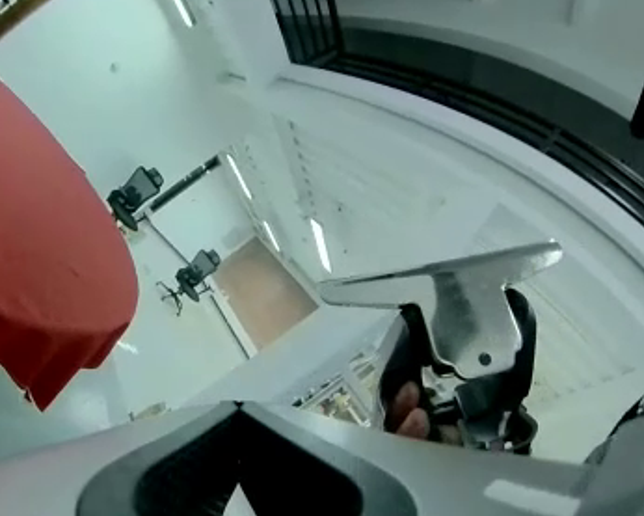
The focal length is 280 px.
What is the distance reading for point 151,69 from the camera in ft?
8.830

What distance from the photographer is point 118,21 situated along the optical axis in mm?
2077

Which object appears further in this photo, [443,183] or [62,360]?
[443,183]

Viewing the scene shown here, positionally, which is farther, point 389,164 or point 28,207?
point 389,164

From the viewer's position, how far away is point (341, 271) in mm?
4961

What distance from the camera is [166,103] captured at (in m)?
3.088

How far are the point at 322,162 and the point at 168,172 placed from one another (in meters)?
2.306

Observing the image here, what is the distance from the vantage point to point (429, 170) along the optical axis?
1.984m

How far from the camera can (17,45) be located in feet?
4.659

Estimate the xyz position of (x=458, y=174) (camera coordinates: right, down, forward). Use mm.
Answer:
(879, -522, 1785)

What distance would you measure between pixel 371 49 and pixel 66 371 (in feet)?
13.412

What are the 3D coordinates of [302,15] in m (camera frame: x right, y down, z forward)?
(-0.042, -2.849, 2.817)

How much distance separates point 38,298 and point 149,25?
12.430ft

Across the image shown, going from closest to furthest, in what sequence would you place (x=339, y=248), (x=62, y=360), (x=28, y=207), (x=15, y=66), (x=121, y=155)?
1. (x=62, y=360)
2. (x=28, y=207)
3. (x=15, y=66)
4. (x=121, y=155)
5. (x=339, y=248)

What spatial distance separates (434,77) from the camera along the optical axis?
2.686 metres

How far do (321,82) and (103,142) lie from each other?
2830mm

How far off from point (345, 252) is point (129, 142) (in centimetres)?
357.2

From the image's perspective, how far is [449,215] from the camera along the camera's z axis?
158.8 cm

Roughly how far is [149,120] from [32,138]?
3241mm

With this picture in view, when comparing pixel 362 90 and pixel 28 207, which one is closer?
pixel 28 207

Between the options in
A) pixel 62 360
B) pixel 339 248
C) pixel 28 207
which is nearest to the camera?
pixel 62 360

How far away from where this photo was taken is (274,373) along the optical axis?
1135 mm

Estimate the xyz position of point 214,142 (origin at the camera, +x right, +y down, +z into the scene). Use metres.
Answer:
(-1.549, -1.807, 3.925)
